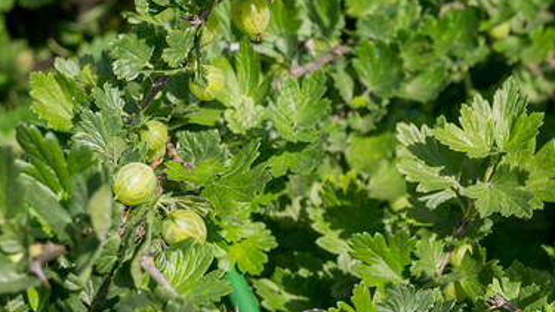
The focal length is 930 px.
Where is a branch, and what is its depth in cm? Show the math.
Position in the image: (315, 64)
Opposite edges: (273, 85), (350, 48)
Apparent span = sqrt((350 - 273)^2 + (85 - 48)^2) = 85 px
Actual span ≈ 4.4 cm
Depth = focal length * actual span / apparent span = 930 * 4.4 / 85 = 48.1 cm
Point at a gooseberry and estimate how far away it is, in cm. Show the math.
Position in the image: (133, 184)
Opposite edges: (117, 198), (151, 169)
Apparent span = sqrt((151 - 117)^2 + (198 - 169)^2) = 45 px
Actual span ≈ 1.6 cm
Depth = focal length * actual span / apparent span = 930 * 1.6 / 45 = 33.1 cm
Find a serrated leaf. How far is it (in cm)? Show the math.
Position in the image: (45, 160)
Opposite edges: (22, 124), (68, 197)
Apparent span = sqrt((68 - 22)^2 + (197 - 124)^2) = 86 px
Actual span ≈ 3.0 cm
Depth = focal length * actual span / apparent span = 930 * 3.0 / 86 = 32.4 cm
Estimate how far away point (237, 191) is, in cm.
37.3
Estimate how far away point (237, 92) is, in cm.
43.0
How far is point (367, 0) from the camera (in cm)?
50.2
